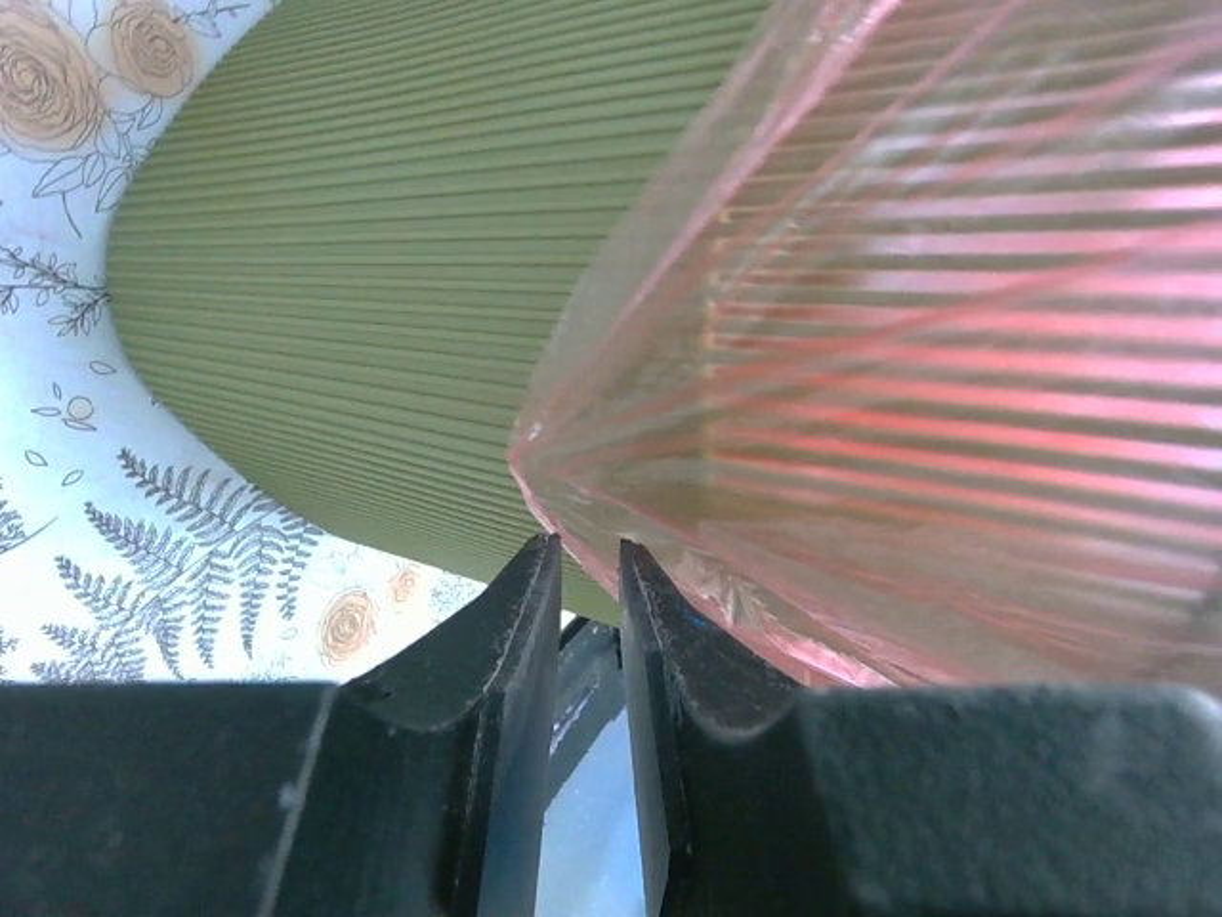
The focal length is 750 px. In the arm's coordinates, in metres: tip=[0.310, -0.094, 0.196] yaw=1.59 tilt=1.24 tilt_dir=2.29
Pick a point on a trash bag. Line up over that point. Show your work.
Trash bag: at (884, 367)
Where the gripper would land: (589, 555)
Error right in the image ≈ -0.005 m (as if seen from straight overhead; perspective puts the point's pixel right of the landing spot)
Error up in the image ≈ 0.039 m
Image right, in the arm's axes = (cos(yaw), sin(yaw)) = (cos(1.59), sin(1.59)) = (-0.019, 1.000)
Image up, in the arm's axes = (-sin(yaw), cos(yaw)) = (-1.000, -0.019)
Move = error right * image right + error up * image up = -0.005 * (-0.019, 1.000) + 0.039 * (-1.000, -0.019) = (-0.039, -0.006) m
Goal = tip + move = (0.310, -0.094) + (-0.039, -0.006) = (0.271, -0.100) m
Distance to move = sqrt((-0.039)^2 + (-0.006)^2) = 0.039 m
Lined up before moving (within 0.02 m)? 0.039 >= 0.02, so no
